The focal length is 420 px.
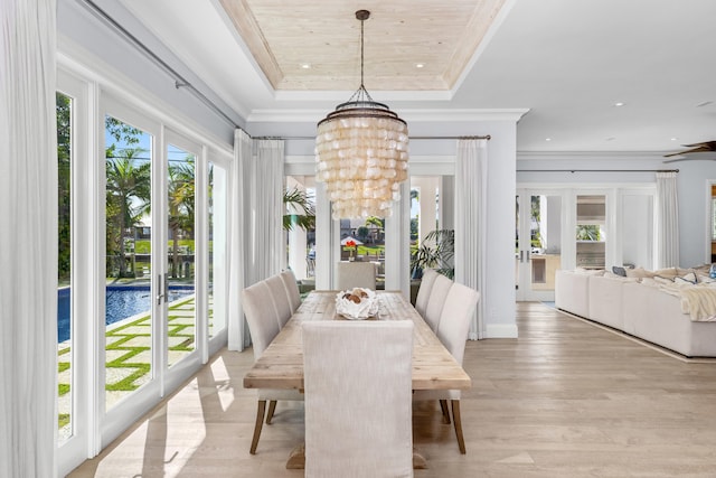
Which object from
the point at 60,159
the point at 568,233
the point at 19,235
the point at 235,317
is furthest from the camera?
the point at 568,233

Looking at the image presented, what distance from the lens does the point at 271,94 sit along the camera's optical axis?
438 cm

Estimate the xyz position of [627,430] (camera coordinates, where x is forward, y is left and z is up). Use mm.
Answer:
(2711, -1744, -1240)

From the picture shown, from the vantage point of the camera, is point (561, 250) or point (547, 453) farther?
point (561, 250)

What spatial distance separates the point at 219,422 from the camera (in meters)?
2.79

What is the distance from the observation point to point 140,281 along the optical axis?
2951 mm

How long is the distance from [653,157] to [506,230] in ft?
14.6

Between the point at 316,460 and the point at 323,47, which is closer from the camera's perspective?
the point at 316,460

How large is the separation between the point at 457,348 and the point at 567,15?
7.46 feet

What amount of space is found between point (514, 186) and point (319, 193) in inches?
93.6

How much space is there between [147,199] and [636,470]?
348cm

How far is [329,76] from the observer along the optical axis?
4418 millimetres

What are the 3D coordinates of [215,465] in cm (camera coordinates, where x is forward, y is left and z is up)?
(229, 78, -124)

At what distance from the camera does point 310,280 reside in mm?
5344

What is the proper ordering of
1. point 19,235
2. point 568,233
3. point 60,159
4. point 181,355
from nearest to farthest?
point 19,235
point 60,159
point 181,355
point 568,233

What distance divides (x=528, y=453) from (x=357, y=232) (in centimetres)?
325

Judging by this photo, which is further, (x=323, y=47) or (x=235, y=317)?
(x=235, y=317)

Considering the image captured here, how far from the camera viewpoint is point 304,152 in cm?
513

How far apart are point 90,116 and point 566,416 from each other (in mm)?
3586

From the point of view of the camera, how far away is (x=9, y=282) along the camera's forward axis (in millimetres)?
1396

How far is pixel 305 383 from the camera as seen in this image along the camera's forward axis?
1742mm

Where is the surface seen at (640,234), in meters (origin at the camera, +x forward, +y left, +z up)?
(7.72, -5.22, 0.08)

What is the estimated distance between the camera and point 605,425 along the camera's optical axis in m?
2.77
